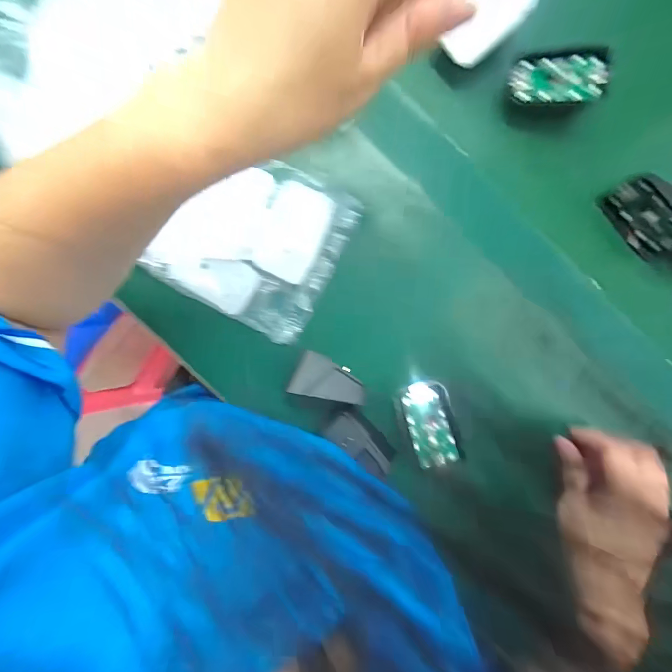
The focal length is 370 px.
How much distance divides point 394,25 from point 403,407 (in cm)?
24.7

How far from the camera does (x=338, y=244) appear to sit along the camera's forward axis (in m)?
0.32

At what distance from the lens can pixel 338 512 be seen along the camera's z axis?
22.4 centimetres

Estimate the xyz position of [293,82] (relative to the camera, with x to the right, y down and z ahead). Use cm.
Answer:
(-1.6, -9.5, 13.7)

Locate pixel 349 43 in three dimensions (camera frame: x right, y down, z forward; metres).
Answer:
(0.005, -0.108, 0.135)

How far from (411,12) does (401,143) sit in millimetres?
187

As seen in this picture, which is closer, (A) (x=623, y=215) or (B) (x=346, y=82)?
(B) (x=346, y=82)

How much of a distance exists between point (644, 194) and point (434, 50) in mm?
212

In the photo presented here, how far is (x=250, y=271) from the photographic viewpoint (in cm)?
30.8

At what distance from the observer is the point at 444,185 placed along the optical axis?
0.34 m

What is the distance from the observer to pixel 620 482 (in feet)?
0.90

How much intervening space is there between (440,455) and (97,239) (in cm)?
27.6

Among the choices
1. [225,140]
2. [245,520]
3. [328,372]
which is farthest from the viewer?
[328,372]

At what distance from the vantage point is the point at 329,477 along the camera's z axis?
0.25 m

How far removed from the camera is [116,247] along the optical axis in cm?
19.4

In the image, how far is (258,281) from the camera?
31.0 cm

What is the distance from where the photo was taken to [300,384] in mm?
281

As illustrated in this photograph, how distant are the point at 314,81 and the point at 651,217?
1.043 feet

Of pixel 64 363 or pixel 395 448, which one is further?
pixel 395 448

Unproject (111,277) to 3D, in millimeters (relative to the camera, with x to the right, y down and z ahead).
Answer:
(-128, -33, 208)

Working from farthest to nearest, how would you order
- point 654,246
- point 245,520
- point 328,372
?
point 654,246, point 328,372, point 245,520

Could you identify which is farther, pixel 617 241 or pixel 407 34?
pixel 617 241

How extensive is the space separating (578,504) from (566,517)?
0.01 meters
